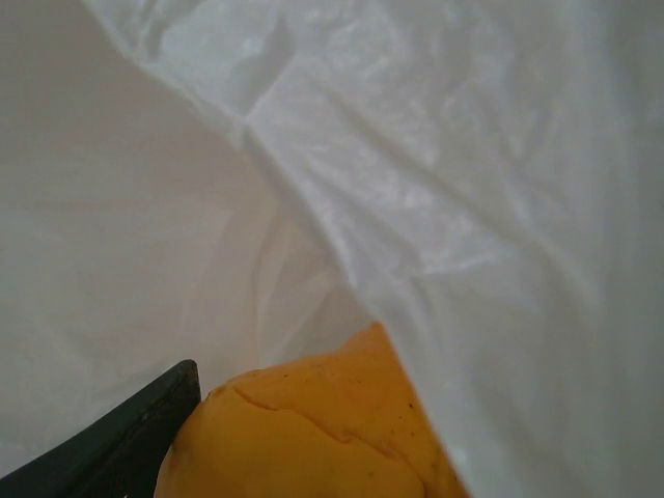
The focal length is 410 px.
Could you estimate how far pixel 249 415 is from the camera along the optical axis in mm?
78

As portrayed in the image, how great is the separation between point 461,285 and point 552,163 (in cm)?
7.4

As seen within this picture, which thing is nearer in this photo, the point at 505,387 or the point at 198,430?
the point at 198,430

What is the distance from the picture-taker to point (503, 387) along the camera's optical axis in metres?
0.157

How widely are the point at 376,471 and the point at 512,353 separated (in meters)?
0.112

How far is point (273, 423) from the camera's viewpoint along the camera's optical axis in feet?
0.249

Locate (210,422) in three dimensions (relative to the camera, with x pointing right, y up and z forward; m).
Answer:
(-0.023, -0.034, 0.079)

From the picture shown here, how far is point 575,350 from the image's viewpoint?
155mm

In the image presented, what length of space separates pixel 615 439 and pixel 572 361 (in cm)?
2.8

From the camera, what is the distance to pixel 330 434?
7.3 centimetres

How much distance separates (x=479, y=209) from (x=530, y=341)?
61 millimetres

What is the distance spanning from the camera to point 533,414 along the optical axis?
0.502 feet

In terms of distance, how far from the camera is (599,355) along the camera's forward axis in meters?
0.152

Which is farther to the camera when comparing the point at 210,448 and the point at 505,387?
the point at 505,387

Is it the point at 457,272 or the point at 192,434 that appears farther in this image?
the point at 457,272

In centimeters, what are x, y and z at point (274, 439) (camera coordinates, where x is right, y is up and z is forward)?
(-1.0, -3.5, 7.4)

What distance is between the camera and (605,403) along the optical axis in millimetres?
148
